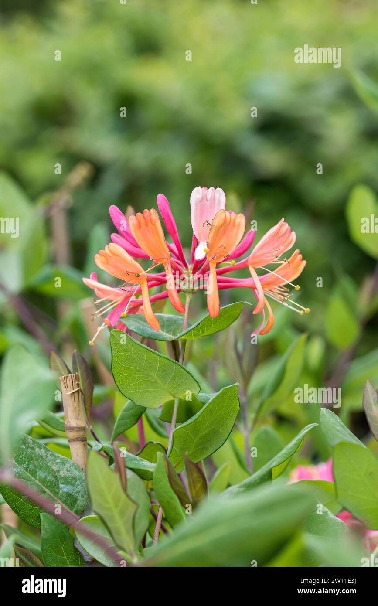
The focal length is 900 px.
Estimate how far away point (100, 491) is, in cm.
28.8
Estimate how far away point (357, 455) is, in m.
0.306
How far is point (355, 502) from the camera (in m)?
0.317
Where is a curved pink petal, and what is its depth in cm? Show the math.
Location: (171, 225)
Edges: (159, 193), (186, 267)
Size in the image = sqrt((186 - 159)**2 + (267 - 193)**2) = 79 px
Actual size ~ 3.0 cm
Depth = focal length * actual size / size in the image = 900 * 3.0 / 79 = 34.2 cm
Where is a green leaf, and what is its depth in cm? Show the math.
Location: (235, 530)
Edges: (143, 563), (312, 501)
Size in the image = sqrt((312 - 143)**2 + (563 - 501)**2) = 180 px
Actual size ~ 5.1 cm
Depth = focal length * actual size / size in the image = 900 * 5.1 / 180 = 25.5 cm
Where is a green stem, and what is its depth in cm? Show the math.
Location: (174, 413)
Edges: (155, 543), (188, 293)
Size in the image = sqrt((188 - 155)**2 + (543 - 293)**2) = 252 px
Actual size ~ 9.3 cm
Depth = focal length * actual size / size in the image = 900 * 9.3 / 252 = 33.2 cm
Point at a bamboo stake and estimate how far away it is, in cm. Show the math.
Location: (74, 419)
Edges: (68, 374), (83, 470)
Size in the image = sqrt((83 - 68)**2 + (470 - 374)**2) = 97 px
Actual size ~ 3.6 cm
Depth = focal length * actual size / size in the image = 900 * 3.6 / 97 = 33.4 cm
